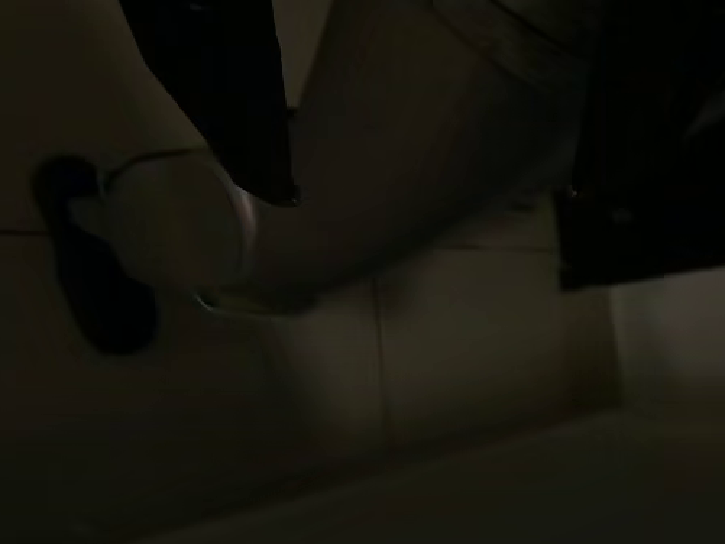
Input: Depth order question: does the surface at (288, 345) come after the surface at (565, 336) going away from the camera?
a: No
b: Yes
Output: a
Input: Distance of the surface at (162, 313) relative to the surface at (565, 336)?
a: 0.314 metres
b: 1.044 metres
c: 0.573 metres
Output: c
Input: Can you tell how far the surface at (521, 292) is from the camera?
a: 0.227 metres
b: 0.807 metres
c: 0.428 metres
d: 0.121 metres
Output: b
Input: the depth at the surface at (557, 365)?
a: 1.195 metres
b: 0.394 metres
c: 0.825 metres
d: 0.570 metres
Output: c
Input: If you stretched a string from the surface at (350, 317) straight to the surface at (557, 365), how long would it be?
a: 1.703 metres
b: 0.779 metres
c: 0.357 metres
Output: c
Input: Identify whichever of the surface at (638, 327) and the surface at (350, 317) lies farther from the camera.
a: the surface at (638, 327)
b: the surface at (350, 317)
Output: a
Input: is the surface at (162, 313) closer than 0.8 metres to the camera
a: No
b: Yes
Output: b
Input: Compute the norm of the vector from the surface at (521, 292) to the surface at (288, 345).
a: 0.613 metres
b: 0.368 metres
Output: b
